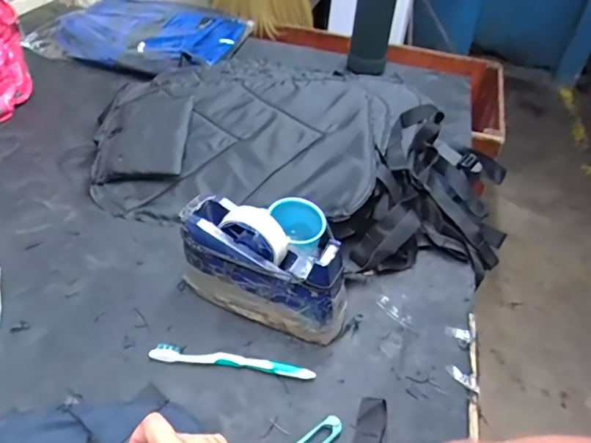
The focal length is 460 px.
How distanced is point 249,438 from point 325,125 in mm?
462

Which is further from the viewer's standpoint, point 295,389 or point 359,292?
point 359,292

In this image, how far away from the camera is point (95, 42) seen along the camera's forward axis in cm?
105.3

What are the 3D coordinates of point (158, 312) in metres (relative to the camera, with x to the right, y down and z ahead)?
(-0.167, 0.111, 0.555)

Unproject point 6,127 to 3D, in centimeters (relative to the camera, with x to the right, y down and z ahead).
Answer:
(-53.2, -17.2, 83.9)

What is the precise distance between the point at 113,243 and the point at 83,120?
1.174 ft

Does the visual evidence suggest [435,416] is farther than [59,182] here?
No

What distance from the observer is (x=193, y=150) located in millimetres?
714

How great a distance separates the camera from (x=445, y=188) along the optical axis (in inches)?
29.66

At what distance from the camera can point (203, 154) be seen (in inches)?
28.10

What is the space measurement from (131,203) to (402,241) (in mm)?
403

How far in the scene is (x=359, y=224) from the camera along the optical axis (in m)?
0.62

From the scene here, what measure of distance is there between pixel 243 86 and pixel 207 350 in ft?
1.55

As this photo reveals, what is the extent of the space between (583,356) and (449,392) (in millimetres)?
1321

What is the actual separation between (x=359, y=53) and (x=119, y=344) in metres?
0.88

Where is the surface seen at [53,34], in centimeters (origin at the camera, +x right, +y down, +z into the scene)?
(-57.9, -44.8, 109.0)

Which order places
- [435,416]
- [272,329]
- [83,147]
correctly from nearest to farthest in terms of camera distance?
1. [435,416]
2. [272,329]
3. [83,147]

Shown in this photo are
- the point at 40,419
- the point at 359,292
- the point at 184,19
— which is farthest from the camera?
the point at 184,19

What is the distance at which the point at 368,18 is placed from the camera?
1030 mm

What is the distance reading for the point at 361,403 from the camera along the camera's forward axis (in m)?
0.48

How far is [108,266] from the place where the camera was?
608 mm

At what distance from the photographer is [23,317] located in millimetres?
535

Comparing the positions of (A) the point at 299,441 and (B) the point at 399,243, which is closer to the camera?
(A) the point at 299,441
